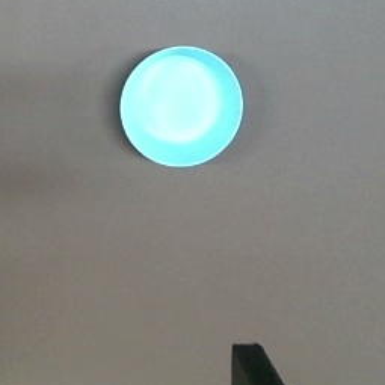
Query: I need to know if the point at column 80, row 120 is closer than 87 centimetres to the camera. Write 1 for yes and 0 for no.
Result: 1
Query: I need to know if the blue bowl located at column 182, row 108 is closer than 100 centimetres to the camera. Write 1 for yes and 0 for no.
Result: 1
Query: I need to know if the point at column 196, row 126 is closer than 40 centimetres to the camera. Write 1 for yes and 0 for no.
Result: 0
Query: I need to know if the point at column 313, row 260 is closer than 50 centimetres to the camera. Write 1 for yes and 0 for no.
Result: 0
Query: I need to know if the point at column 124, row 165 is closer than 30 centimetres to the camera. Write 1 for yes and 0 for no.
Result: 0
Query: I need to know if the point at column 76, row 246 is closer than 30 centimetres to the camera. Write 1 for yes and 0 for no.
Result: 0
